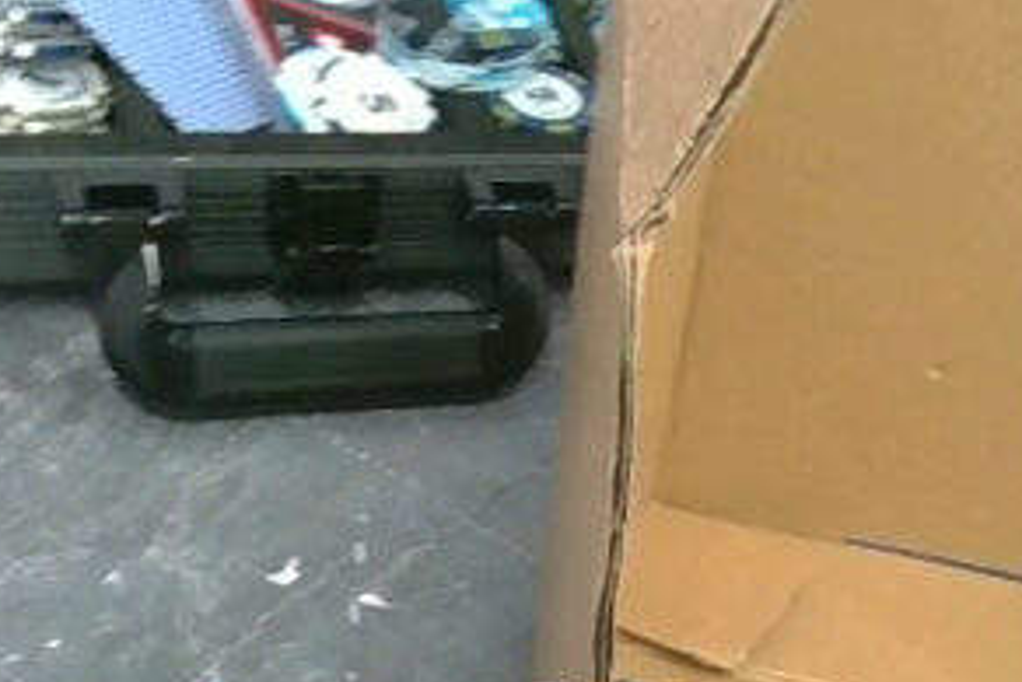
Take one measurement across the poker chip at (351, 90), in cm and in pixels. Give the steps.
Physical size ≈ 4.7 cm
Edge pixels: (278, 90), (425, 90)
Size in the image = 425 - 278 = 147 px
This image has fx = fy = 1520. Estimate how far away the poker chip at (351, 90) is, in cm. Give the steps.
Distance from the camera = focal length * physical size / size in the image = 1520 * 4.7 / 147 = 48.6 cm
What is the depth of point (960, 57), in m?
0.344
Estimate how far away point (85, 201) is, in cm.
42.9
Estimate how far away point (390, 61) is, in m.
0.494
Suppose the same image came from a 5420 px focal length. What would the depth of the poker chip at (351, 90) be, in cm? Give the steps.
Distance from the camera = focal length * physical size / size in the image = 5420 * 4.7 / 147 = 173.3 cm
